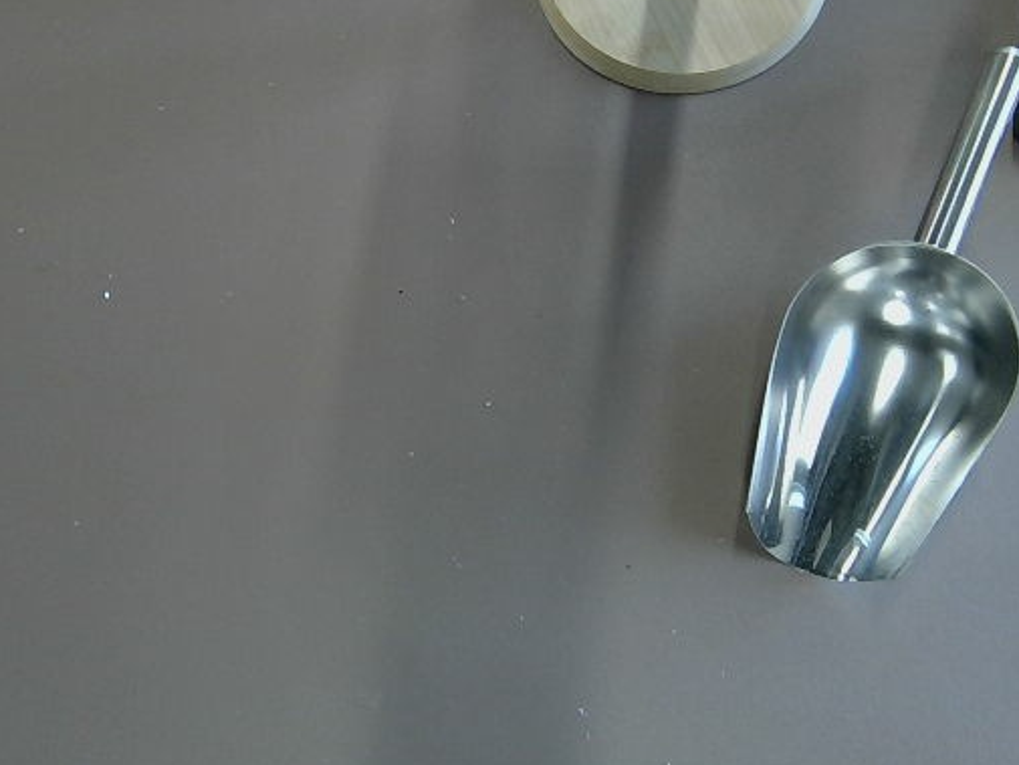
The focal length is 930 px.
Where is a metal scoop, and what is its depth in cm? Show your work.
Pixel: (898, 352)
Opposite edges: (828, 268), (1018, 363)
Size in the image = sqrt((1018 - 828)^2 + (363 - 268)^2) = 212 px
True size: about 8.4 cm
Depth = focal length * true size / size in the image = 930 * 8.4 / 212 = 36.8 cm
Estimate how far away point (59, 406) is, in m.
0.457
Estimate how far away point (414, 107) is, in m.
0.478
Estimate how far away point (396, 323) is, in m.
0.452
